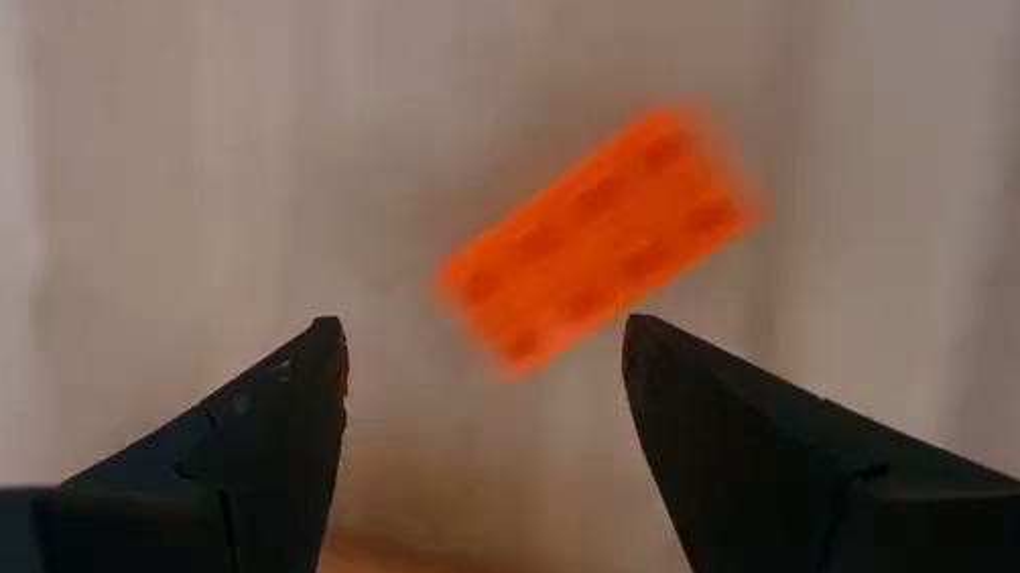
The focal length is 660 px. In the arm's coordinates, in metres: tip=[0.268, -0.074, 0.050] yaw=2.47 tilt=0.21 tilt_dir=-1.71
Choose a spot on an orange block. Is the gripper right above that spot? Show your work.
Orange block: pixel (647, 206)
Going straight down, the gripper lands at: (489, 294)
Error right in the picture ≈ 0.032 m
Error up in the picture ≈ 0.021 m
Picture right, in the arm's axes = (cos(yaw), sin(yaw)) = (cos(2.47), sin(2.47)) = (-0.783, 0.622)
Picture up, in the arm's axes = (-sin(yaw), cos(yaw)) = (-0.622, -0.783)
Move = error right × picture right + error up × picture up = 0.032 × (-0.783, 0.622) + 0.021 × (-0.622, -0.783) = (-0.038, 0.003) m
Target = tip + move = (0.268, -0.074) + (-0.038, 0.003) = (0.230, -0.071) m
Distance to move = √((-0.038)² + 0.003²) = 0.038 m
Lined up (within 0.02 m)? 0.038 ≥ 0.02, so no
